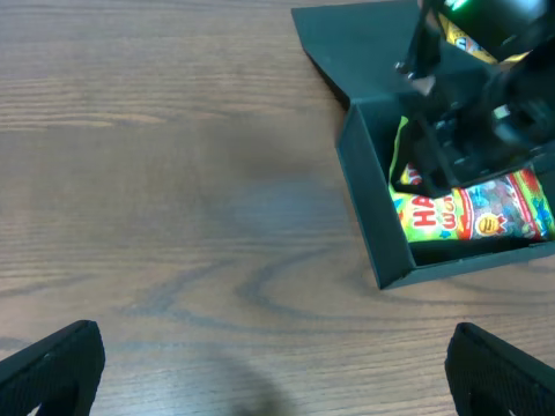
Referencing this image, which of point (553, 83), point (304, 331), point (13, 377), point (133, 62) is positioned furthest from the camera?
point (133, 62)

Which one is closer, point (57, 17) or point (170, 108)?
point (170, 108)

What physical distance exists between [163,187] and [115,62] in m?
0.20

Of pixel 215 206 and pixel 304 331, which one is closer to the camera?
pixel 304 331

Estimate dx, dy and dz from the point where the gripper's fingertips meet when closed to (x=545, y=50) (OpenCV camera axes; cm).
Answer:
(15.8, -12.5, 12.3)

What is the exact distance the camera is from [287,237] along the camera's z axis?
1.328ft

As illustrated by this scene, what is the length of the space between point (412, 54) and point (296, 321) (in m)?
0.27

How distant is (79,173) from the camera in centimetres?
41.3

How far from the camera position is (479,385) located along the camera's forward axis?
0.08 meters

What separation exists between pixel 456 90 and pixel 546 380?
26.8 cm

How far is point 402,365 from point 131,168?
1.158 ft

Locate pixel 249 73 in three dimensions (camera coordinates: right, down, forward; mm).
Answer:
(-38, -177, 492)

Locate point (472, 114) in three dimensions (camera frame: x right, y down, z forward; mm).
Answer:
(142, -68, 275)

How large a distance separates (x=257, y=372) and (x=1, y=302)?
0.25 meters

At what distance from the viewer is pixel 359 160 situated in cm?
39.9

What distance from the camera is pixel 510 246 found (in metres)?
0.42

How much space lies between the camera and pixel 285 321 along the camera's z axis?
0.37 meters

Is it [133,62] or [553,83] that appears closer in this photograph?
[553,83]

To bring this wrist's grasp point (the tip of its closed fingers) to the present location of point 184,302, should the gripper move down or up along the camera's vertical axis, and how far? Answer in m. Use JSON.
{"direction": "down", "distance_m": 0.059}

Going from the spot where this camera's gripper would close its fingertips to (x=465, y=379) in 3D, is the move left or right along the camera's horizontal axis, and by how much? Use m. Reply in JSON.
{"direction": "right", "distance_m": 0.046}

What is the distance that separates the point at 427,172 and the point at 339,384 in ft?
0.68

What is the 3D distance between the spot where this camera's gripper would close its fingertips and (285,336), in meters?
0.28

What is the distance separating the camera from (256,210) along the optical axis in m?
0.41

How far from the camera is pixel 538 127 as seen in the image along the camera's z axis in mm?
237

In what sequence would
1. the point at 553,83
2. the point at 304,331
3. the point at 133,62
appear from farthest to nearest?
the point at 133,62, the point at 304,331, the point at 553,83

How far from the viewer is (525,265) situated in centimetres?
41.6

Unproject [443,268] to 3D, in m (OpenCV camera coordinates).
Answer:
(0.154, 0.057, 0.351)
